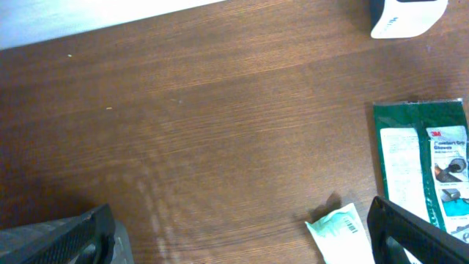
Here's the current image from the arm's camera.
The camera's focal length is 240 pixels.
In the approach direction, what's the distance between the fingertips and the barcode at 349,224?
Looks like 0.180 m.
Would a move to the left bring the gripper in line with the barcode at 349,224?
nope
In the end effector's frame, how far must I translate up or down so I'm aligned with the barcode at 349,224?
Move 0.199 m down.
